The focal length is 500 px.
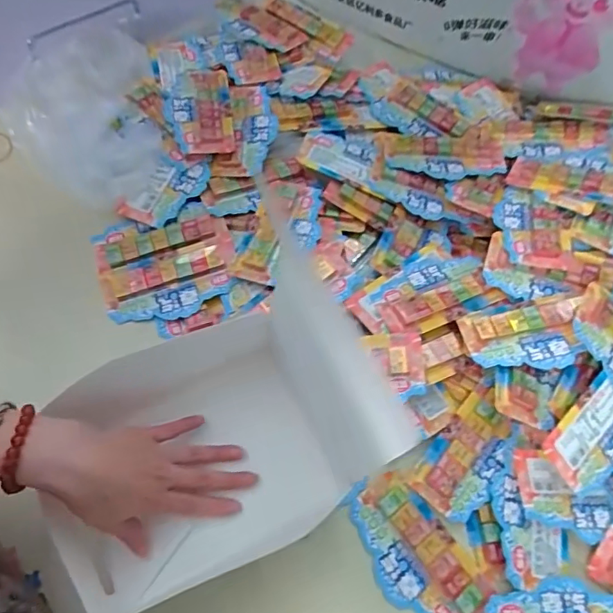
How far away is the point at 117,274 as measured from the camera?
54.7cm

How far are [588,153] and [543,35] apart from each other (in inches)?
6.36

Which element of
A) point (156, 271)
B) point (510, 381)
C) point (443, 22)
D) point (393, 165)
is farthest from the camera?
point (443, 22)

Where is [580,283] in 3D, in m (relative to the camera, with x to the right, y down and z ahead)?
(0.285, -0.024, 0.524)

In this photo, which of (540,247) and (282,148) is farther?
(282,148)

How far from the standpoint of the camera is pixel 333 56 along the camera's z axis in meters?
0.71

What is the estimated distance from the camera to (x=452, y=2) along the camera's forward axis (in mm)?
642

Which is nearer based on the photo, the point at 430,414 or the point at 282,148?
the point at 430,414

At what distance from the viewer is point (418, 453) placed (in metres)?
0.49

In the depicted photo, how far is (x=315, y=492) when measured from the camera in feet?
1.56

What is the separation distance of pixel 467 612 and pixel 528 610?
0.05m

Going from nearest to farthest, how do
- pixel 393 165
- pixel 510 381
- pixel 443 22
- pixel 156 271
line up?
pixel 510 381, pixel 156 271, pixel 393 165, pixel 443 22

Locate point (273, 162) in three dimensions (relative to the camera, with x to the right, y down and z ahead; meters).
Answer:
(-0.040, -0.175, 0.614)

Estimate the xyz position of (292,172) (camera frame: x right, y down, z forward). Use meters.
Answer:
(-0.018, -0.165, 0.620)

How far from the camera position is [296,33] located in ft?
2.30

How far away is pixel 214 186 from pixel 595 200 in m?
0.43

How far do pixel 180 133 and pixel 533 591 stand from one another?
590 millimetres

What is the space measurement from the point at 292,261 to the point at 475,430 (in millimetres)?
249

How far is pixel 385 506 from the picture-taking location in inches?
18.37

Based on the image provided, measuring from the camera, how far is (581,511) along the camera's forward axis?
47.0 centimetres

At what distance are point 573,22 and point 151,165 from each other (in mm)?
522

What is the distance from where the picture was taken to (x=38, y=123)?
1.940ft
